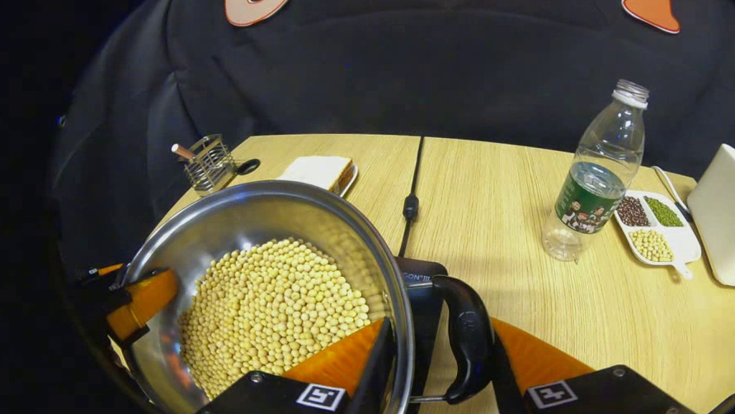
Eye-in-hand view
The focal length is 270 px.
The depth of the pot seen at (258, 216) is 234 millimeters.
The z-distance from the camera to point (391, 115) is 541 millimeters.
The depth of point (482, 71) is 409 millimeters.
The Euclidean distance from point (460, 79) to the pot seen at (258, 216) measures 445 millimeters.
Straight-line distance, point (617, 131) to point (391, 115): 461 millimeters.
